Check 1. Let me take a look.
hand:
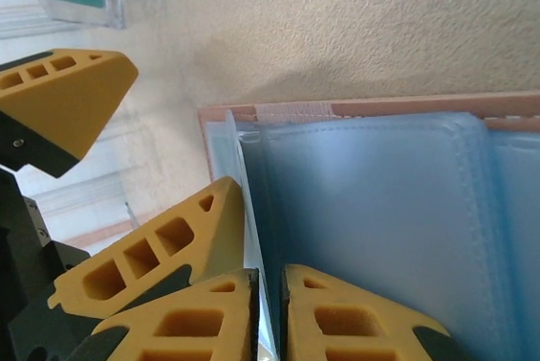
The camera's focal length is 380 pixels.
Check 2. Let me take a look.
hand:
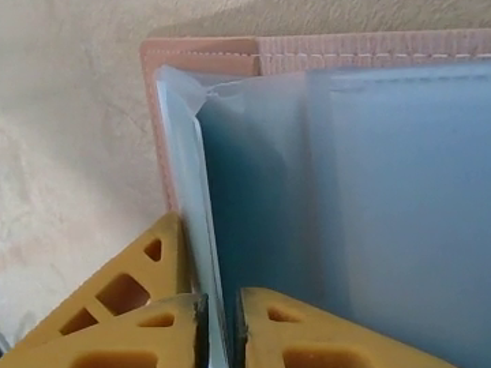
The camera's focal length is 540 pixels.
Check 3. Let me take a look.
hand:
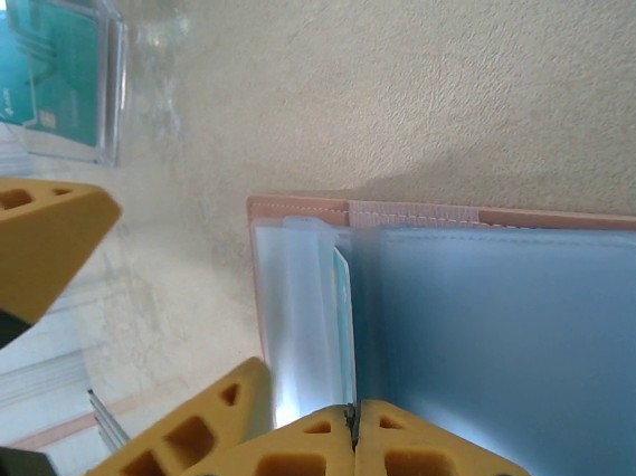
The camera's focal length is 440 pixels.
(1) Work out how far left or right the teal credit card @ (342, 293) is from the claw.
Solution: left by 0.5 cm
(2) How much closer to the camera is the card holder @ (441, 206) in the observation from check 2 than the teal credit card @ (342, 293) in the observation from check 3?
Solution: 4.2 cm
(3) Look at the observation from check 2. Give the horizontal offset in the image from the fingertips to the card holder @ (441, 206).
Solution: right by 3.3 cm
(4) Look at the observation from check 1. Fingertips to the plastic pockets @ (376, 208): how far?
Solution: 3.5 cm
